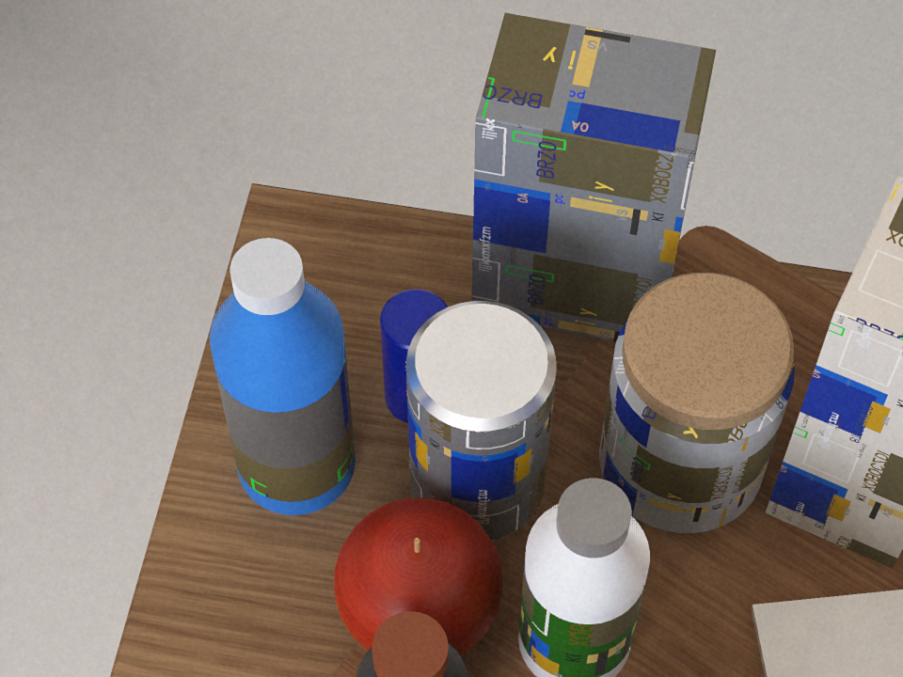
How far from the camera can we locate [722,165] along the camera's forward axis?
6.896ft

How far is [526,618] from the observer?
822mm

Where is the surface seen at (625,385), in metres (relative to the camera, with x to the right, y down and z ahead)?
(0.077, 0.021, 0.822)

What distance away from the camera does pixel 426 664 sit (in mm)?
722

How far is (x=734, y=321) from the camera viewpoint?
2.686 feet

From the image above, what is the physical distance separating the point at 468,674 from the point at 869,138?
140.1 cm

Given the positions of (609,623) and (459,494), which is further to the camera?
(459,494)

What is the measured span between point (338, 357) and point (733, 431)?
17.6 centimetres

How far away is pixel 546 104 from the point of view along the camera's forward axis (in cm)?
82.1

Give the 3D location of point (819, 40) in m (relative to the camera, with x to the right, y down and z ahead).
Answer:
(0.438, -0.354, 2.195)

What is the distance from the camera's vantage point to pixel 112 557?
185.2cm

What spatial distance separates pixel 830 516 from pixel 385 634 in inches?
10.00

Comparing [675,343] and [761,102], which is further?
[761,102]

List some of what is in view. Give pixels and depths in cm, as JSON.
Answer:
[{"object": "box", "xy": [582, 170], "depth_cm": 83.3}, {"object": "jar", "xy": [696, 401], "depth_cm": 79.8}]

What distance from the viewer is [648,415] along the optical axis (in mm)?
815

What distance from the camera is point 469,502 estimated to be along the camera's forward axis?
85.3 cm

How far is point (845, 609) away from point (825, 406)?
0.124 meters

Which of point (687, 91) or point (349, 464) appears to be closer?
point (687, 91)
